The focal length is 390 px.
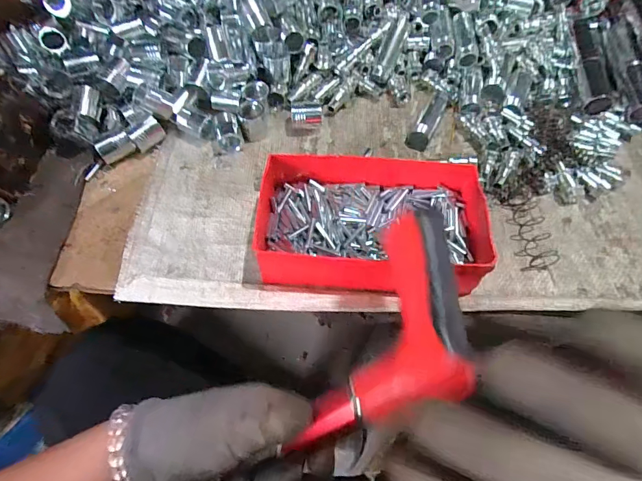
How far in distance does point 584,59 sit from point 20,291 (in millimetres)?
636

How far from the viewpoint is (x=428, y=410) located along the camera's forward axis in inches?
5.40

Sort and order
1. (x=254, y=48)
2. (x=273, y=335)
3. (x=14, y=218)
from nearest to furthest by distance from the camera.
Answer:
(x=14, y=218) → (x=254, y=48) → (x=273, y=335)

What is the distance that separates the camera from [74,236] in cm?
38.0

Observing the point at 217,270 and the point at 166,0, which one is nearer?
the point at 217,270

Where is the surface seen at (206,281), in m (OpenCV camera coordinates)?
(-0.103, 0.037, 0.354)

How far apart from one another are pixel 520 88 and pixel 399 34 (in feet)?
0.51

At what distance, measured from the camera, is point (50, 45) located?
42.6cm

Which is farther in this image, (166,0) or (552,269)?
(166,0)

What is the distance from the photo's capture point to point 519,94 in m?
0.45

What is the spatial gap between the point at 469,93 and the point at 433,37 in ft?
0.27

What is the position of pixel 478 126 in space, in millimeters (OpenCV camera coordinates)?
(173, -125, 431)

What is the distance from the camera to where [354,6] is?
47.2cm

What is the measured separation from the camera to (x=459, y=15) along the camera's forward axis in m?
0.47

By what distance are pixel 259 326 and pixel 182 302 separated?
1.863 feet

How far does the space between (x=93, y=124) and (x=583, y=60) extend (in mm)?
548

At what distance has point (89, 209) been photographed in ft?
1.29

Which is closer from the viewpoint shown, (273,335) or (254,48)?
(254,48)

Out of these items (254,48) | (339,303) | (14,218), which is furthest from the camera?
(254,48)

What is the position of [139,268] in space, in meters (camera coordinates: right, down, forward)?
(-0.165, 0.026, 0.354)

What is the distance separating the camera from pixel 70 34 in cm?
43.6

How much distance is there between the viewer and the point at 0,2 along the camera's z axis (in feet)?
1.48

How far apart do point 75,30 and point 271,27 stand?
22.0 centimetres
